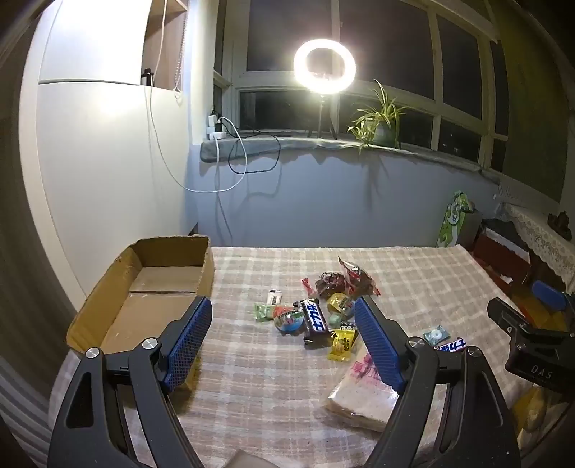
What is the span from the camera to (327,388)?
7.90 inches

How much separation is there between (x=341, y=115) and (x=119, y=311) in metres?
1.589

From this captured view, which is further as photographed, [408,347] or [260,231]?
[260,231]

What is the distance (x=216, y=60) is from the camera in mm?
998

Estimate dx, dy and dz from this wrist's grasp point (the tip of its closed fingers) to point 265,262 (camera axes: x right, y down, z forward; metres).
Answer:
(-0.034, 0.011, 0.285)

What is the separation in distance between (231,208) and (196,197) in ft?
0.513

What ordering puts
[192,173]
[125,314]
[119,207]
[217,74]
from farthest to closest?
[217,74] → [192,173] → [119,207] → [125,314]

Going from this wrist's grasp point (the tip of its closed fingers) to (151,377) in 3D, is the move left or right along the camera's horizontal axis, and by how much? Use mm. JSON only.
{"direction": "left", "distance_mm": 43}

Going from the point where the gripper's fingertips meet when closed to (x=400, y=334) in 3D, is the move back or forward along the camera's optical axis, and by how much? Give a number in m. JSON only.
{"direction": "back", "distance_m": 0.054}

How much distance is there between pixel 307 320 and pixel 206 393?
15.6 cm

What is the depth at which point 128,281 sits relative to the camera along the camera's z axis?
319 millimetres

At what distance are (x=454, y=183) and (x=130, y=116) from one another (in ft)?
4.012

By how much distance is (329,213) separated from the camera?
0.864 meters

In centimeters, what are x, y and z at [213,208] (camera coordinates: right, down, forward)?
(-28.0, -12.2, 85.4)

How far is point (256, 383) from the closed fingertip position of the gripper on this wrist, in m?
0.151

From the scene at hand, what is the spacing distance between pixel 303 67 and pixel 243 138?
16.35 inches

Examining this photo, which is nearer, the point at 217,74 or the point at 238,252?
the point at 238,252

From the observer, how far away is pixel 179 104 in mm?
583

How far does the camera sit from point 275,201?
2.762 ft

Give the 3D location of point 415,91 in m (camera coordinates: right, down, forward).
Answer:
(1.022, -1.140, 1.201)

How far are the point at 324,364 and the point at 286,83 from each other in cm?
153.8

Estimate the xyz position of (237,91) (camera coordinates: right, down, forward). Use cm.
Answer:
(-31.0, -99.6, 124.0)

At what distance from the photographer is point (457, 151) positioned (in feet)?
4.533

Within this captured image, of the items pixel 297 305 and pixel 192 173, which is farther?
pixel 192 173

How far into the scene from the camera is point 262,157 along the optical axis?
75.9cm

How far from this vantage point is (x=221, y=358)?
0.233 meters

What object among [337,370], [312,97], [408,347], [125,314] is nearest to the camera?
[408,347]
